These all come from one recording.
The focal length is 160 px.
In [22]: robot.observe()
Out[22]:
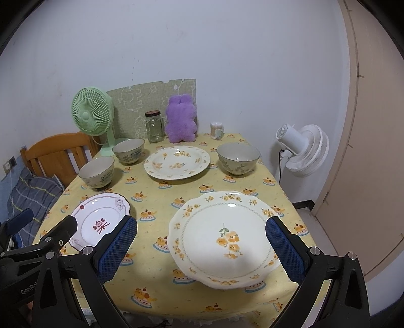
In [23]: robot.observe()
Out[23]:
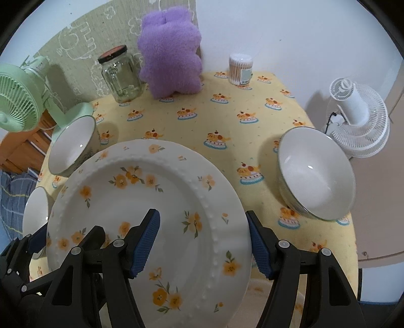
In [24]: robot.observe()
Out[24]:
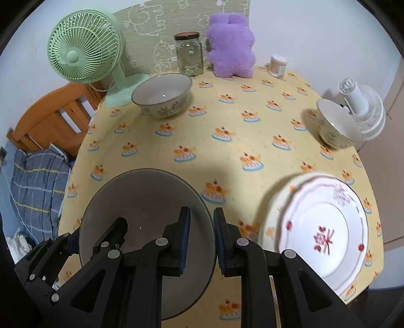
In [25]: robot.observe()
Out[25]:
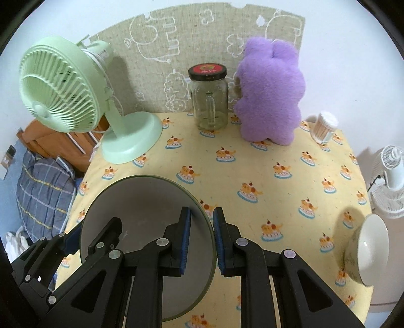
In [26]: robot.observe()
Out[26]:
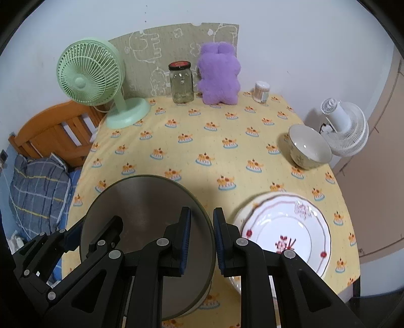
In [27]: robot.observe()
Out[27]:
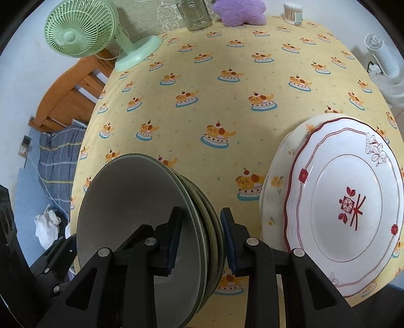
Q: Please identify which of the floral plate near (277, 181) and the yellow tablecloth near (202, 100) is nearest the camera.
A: the floral plate
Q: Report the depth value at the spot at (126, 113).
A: about 10.4 inches
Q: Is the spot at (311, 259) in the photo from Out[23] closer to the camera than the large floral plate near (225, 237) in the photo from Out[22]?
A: yes
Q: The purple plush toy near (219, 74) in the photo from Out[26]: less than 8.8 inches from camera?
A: no
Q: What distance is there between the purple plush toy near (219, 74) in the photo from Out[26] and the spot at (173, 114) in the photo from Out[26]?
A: about 7.5 inches
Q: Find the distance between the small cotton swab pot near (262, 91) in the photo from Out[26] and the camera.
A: about 18.0 inches
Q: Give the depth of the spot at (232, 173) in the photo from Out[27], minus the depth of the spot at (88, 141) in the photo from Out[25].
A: -13.0 inches
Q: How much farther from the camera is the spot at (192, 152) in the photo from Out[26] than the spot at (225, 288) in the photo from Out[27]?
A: 9.0 inches
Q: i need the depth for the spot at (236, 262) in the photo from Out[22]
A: about 9.0 inches
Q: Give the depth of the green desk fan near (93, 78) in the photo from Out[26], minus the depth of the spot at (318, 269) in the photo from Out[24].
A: 4.5 inches
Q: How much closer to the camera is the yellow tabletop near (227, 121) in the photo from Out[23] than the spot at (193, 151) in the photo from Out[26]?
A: 4.0 inches
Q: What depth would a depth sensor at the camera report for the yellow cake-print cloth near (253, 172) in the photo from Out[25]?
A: about 10.8 inches
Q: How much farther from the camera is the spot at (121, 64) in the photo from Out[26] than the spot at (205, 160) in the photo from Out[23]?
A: 5.3 inches
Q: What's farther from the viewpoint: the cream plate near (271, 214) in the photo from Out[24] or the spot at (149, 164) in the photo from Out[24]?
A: the spot at (149, 164) in the photo from Out[24]
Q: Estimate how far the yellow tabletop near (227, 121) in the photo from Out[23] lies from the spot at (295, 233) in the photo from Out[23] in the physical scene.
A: about 8.6 inches
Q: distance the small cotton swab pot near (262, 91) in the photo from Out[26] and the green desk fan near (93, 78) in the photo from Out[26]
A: about 20.2 inches
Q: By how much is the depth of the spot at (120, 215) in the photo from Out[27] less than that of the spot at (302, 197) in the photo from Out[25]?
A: 4.2 inches
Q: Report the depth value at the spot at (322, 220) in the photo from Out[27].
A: about 4.4 inches
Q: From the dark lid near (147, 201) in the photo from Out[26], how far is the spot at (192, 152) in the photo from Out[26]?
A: about 9.5 inches
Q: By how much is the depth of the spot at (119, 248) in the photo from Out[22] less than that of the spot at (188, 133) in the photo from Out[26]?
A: 13.0 inches
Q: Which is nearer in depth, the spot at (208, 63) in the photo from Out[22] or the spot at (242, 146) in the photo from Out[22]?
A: the spot at (242, 146) in the photo from Out[22]
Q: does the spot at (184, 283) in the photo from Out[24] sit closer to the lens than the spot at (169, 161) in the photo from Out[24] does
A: yes
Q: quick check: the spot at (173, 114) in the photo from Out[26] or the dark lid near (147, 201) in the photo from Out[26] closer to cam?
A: the dark lid near (147, 201) in the photo from Out[26]
